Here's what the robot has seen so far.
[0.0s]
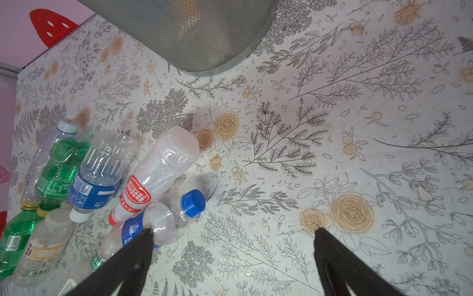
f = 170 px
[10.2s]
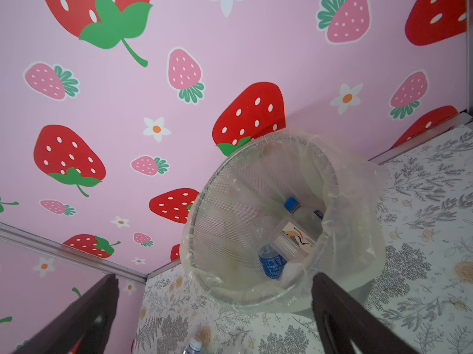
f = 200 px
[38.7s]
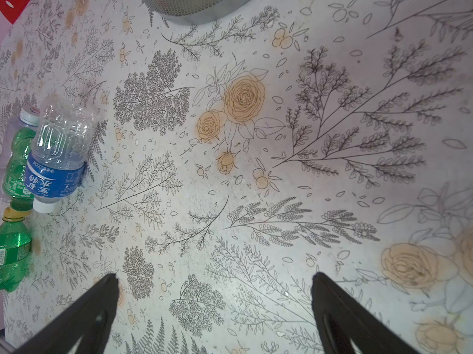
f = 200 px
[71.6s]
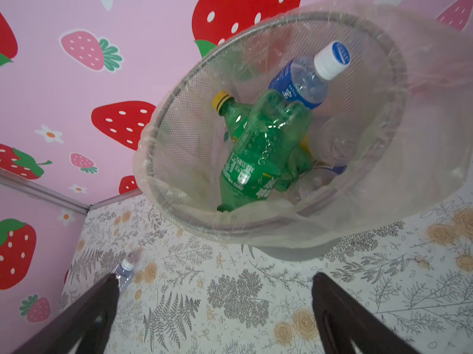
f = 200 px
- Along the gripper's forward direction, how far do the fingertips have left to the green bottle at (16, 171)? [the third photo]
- 0.214 m from the fingertips.
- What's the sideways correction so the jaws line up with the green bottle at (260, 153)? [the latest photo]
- 0.048 m right or so.
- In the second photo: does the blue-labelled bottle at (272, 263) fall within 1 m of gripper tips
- Yes.
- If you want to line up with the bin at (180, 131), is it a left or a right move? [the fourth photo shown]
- Left for the bin at (180, 131).
